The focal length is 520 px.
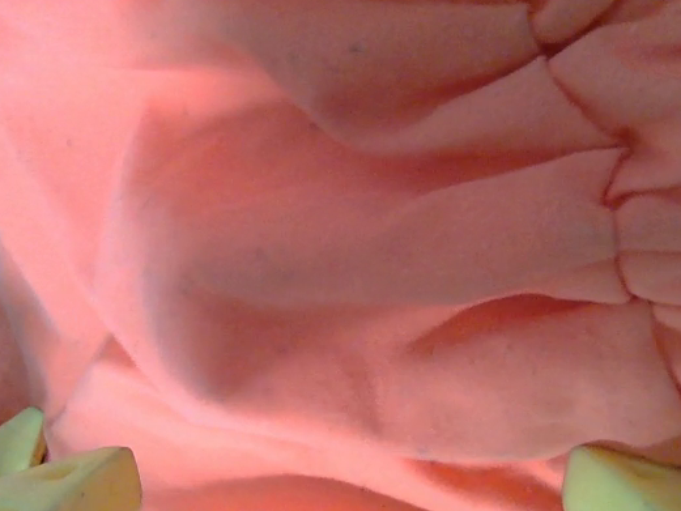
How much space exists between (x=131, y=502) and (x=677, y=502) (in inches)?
3.44

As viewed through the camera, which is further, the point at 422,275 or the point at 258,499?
the point at 258,499

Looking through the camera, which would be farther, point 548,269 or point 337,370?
point 337,370

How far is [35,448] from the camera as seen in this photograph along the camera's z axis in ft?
0.997

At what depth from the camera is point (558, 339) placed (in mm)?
84

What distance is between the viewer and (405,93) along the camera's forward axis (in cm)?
9.3

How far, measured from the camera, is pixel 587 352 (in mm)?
82

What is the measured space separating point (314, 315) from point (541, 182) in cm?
5.3

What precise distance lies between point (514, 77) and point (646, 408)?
56mm

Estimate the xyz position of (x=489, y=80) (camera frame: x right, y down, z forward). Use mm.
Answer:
(25, -29, 87)

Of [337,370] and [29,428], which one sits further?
[29,428]

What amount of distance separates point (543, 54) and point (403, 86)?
0.078 feet

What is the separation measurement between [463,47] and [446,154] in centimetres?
1.8

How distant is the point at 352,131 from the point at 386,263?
1.03 inches

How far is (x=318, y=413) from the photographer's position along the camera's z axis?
112 mm

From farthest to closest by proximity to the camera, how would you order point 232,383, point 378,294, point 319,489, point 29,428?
point 29,428 > point 319,489 > point 232,383 > point 378,294

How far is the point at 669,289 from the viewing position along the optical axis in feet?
0.239

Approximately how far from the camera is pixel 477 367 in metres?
0.092

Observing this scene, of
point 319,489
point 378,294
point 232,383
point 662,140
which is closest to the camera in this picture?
point 662,140

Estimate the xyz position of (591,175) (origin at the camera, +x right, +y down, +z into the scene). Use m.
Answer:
(0.039, -0.012, 0.078)

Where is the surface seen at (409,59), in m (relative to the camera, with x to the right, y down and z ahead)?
(0.012, -0.034, 0.090)

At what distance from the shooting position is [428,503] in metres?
0.117

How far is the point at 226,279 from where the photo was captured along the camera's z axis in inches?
4.51
